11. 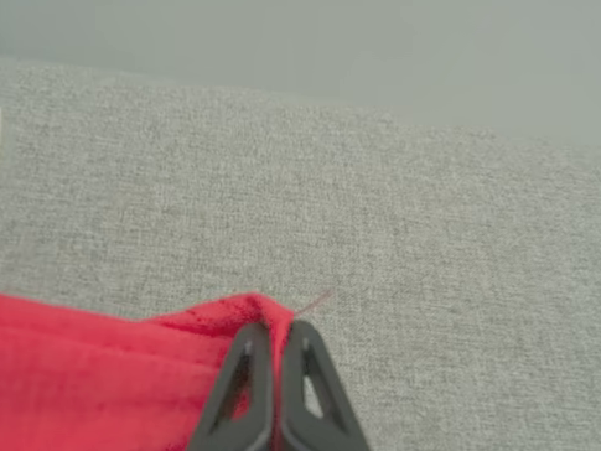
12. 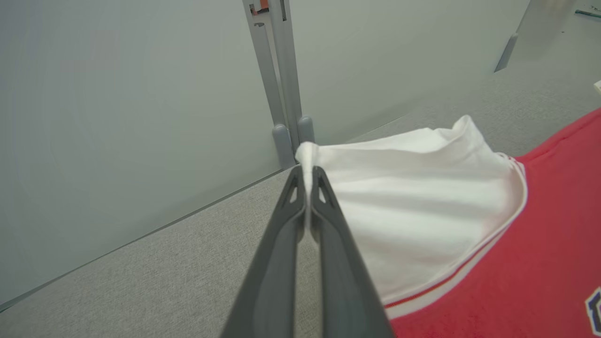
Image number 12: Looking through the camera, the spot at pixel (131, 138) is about 0.442 m away.
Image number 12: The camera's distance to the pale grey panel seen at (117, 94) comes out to 0.386 m.
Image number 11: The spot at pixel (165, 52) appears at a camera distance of 0.548 m.
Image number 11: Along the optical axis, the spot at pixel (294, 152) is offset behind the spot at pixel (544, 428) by 0.063 m.
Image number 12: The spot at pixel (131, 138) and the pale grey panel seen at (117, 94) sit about 0.091 m from each other.
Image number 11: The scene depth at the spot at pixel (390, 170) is 0.249 m.
